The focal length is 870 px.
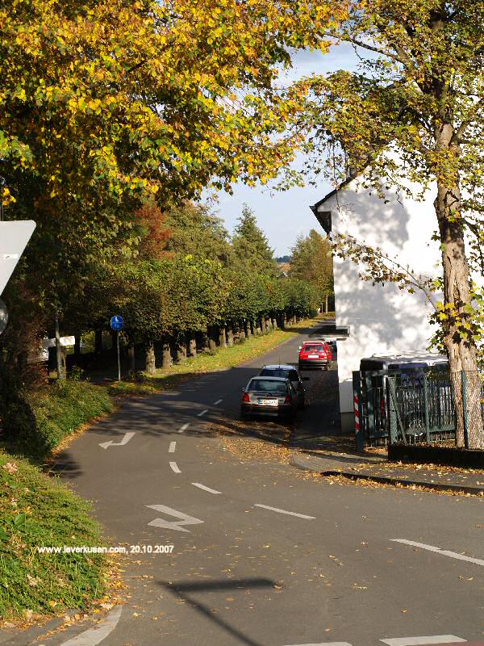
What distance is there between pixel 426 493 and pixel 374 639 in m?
8.76

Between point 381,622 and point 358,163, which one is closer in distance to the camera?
point 381,622

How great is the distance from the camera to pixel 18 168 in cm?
1462

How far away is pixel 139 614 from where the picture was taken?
24.5ft

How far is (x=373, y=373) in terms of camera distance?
871 inches

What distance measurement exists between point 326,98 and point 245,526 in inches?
360

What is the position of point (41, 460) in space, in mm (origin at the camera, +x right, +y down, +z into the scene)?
(-4621, 3171, 20078)

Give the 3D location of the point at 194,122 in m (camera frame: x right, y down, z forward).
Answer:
(-0.71, -2.98, 12.94)

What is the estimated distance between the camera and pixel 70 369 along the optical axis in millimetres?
55188

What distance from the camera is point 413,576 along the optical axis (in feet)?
28.0

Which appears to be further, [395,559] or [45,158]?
[45,158]

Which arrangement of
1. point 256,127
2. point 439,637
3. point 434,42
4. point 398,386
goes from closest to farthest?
point 439,637, point 256,127, point 434,42, point 398,386

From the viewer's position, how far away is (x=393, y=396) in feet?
69.4

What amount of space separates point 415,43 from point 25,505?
1220cm

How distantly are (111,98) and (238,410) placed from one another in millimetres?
22082

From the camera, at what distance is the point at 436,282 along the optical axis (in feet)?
57.4

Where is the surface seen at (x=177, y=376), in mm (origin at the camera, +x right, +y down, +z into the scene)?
(-3686, 3045, 49438)

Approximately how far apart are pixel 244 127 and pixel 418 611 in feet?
25.1

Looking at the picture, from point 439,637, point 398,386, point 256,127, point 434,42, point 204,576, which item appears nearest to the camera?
point 439,637

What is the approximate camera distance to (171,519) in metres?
12.8

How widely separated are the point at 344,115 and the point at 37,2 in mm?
6806

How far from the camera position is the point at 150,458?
2123cm

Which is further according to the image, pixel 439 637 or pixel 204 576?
pixel 204 576
